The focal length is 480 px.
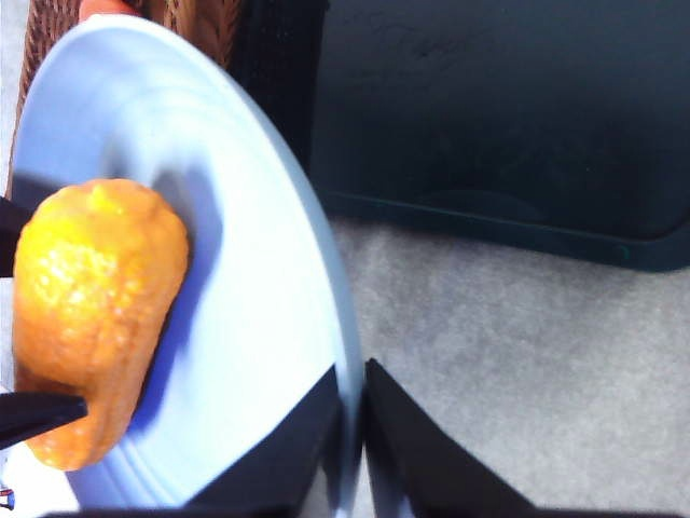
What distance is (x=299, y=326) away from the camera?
13.9 centimetres

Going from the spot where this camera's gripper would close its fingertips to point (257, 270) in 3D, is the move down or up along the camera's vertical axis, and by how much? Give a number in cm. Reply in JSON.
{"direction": "up", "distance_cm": 2.6}

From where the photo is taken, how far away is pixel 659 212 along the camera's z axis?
0.178 meters

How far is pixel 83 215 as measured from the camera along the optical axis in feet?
0.486

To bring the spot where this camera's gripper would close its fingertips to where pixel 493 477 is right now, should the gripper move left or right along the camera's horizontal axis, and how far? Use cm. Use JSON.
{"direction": "right", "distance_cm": 1.9}

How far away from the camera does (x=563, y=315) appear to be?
195mm

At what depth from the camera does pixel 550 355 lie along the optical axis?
0.197m

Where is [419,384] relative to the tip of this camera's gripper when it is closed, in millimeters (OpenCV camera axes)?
(30, 30, 105)

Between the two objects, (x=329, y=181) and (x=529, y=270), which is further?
(x=329, y=181)

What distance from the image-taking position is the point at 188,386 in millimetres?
179

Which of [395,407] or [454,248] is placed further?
[454,248]

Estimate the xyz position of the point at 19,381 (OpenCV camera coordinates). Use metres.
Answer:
(-0.112, 0.042, 0.164)

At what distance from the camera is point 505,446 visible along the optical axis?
8.02 inches

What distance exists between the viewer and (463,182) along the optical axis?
220mm

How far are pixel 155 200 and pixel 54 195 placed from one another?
1.18 inches

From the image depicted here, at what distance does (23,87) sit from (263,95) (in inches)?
7.52

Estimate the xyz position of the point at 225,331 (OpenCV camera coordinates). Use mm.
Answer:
(-43, 25, 163)

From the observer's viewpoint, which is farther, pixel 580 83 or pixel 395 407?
pixel 580 83

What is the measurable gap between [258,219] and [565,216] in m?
0.124

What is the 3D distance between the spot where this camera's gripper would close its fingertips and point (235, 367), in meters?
0.056

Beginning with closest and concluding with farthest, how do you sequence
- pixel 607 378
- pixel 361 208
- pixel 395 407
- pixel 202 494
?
pixel 202 494 → pixel 395 407 → pixel 607 378 → pixel 361 208

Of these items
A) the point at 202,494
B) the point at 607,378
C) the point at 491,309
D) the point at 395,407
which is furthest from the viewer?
the point at 491,309

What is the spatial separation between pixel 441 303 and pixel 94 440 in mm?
149

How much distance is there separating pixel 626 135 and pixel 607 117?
1.1 centimetres

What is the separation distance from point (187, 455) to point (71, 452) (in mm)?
39

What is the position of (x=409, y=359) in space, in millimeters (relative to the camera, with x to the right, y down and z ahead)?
(27, 49, 232)

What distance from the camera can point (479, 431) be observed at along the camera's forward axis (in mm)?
210
